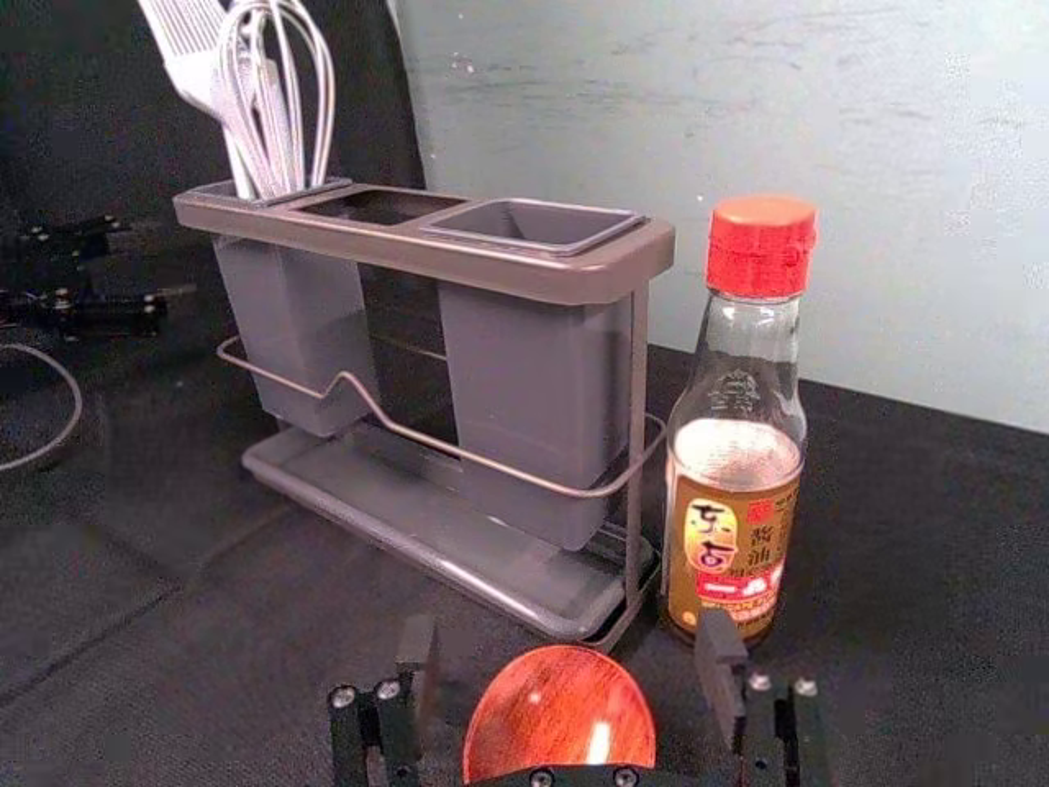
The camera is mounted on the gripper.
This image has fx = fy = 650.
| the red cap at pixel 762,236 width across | 3 cm. |
